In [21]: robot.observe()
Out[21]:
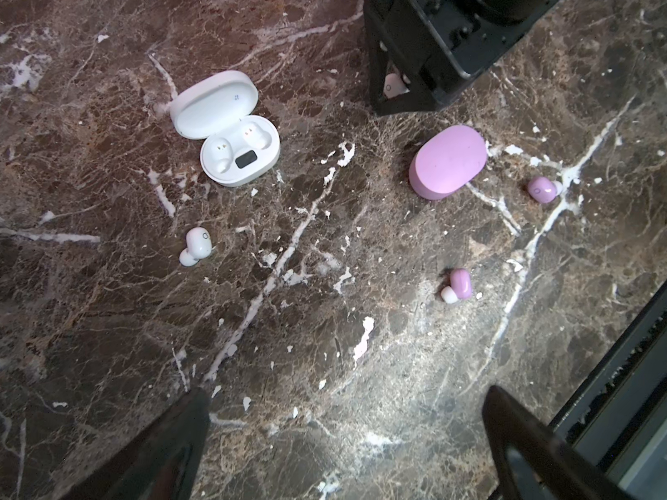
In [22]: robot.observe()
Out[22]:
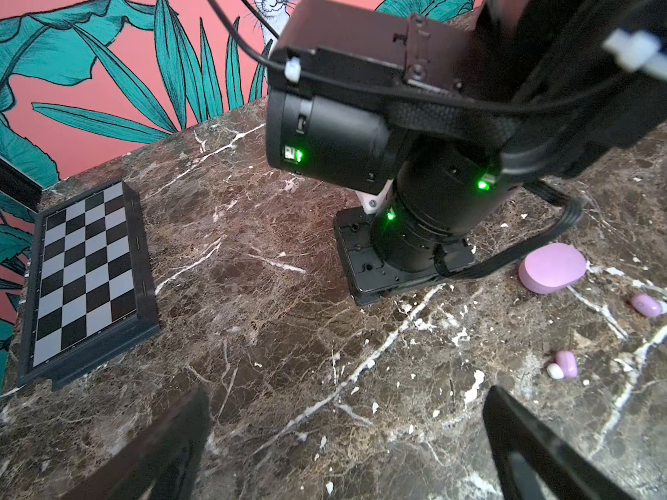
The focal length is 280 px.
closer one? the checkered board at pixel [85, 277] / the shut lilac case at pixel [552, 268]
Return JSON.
{"value": "shut lilac case"}
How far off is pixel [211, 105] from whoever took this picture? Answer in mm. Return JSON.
{"value_mm": 565}
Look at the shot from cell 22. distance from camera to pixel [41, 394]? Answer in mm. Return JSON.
{"value_mm": 332}
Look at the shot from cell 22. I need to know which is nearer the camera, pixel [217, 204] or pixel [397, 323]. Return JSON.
{"value": "pixel [397, 323]"}
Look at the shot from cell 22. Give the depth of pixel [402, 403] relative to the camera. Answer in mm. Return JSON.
{"value_mm": 265}
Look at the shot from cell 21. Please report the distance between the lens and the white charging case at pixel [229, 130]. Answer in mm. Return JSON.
{"value_mm": 208}
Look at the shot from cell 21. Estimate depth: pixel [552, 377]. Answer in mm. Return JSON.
{"value_mm": 214}
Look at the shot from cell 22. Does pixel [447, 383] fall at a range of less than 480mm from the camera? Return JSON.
{"value": true}
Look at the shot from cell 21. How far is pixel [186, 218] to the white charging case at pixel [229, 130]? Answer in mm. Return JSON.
{"value_mm": 71}
